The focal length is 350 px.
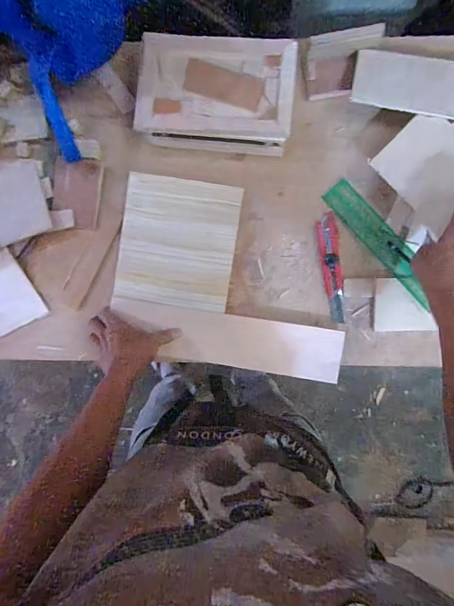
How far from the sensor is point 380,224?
0.555 metres

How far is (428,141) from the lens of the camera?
50.8cm

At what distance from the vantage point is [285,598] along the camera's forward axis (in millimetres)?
189

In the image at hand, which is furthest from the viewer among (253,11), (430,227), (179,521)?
(253,11)

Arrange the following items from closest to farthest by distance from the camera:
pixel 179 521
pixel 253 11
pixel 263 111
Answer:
pixel 179 521 → pixel 263 111 → pixel 253 11

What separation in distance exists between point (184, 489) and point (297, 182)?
47.8 centimetres

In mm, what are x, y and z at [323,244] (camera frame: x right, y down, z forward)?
(158, -96, 568)

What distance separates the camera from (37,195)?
0.561 m

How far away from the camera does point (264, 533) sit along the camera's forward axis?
0.239 metres

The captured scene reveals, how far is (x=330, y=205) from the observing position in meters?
0.566

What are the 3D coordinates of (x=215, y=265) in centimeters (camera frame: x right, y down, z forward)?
(-2.0, -6.3, 58.1)

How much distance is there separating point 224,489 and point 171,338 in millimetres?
290

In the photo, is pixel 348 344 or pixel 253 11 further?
pixel 253 11

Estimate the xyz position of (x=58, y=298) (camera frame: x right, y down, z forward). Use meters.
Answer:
(-0.288, -0.008, 0.591)

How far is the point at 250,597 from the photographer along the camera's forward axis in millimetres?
191

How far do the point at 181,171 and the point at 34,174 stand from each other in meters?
0.241

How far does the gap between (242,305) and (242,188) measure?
0.191 meters

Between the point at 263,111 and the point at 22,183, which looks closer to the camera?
the point at 263,111

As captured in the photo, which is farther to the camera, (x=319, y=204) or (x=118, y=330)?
(x=319, y=204)

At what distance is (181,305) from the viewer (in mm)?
579

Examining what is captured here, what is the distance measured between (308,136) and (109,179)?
335 millimetres

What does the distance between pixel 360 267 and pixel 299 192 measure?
159 millimetres

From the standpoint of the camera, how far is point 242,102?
0.495 metres
